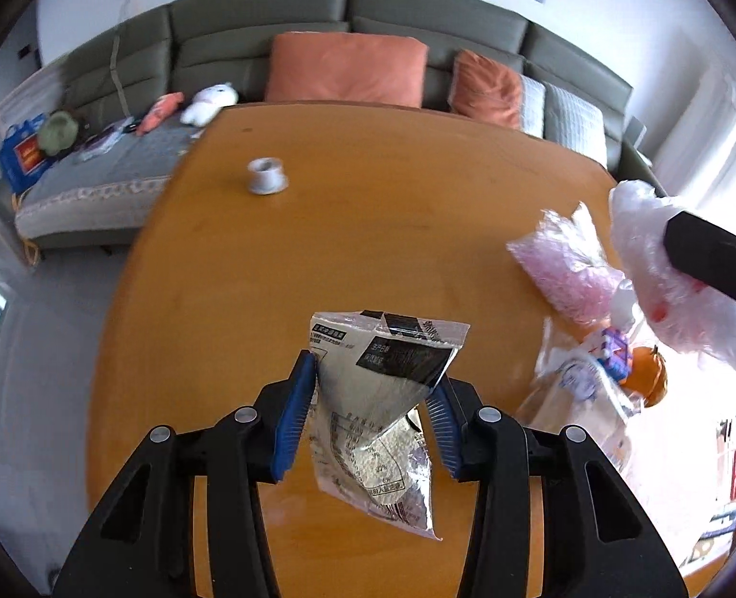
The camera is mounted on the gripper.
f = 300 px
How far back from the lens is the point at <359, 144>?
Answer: 31.5 cm
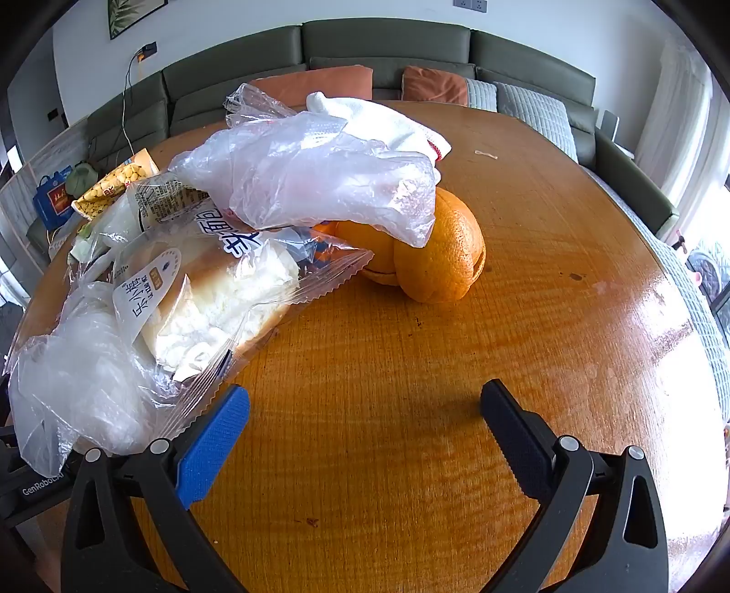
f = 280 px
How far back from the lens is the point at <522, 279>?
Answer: 12.5 cm
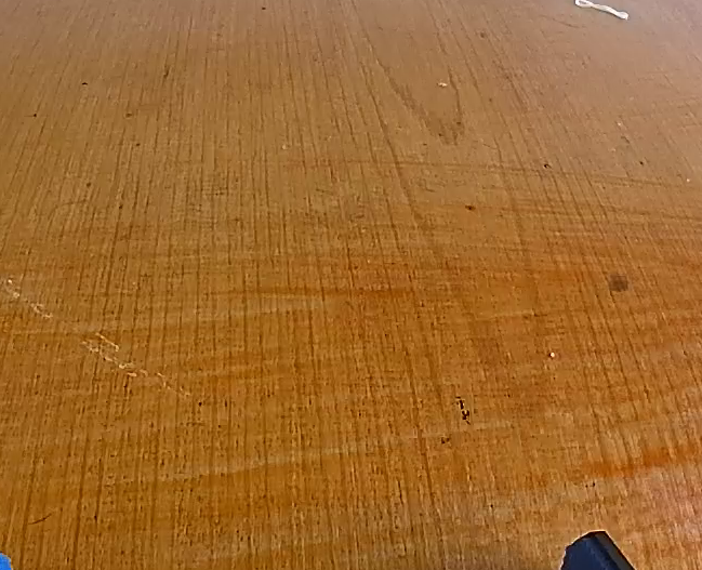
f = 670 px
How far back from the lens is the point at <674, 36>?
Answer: 27.3 cm
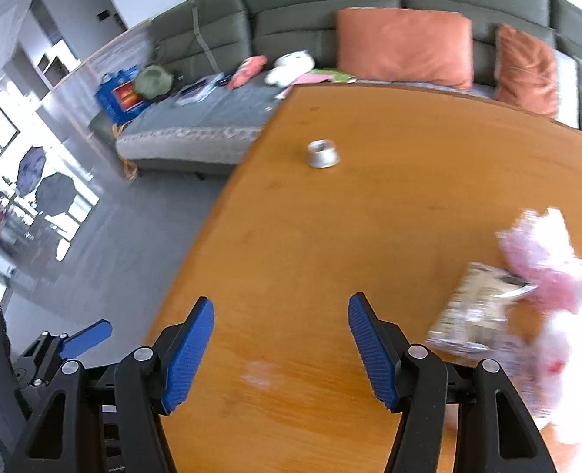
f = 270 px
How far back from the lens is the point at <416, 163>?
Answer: 29.8 cm
